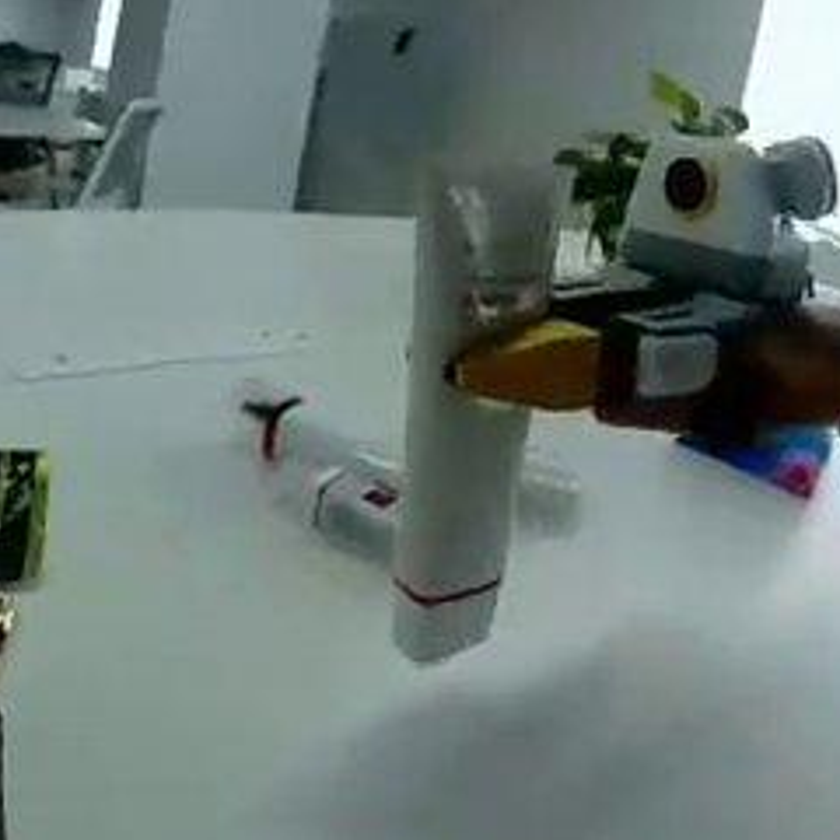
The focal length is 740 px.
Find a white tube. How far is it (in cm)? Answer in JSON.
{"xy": [484, 222], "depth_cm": 22.7}
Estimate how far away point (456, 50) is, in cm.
331.4
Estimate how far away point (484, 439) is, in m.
0.250
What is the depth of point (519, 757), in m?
0.276
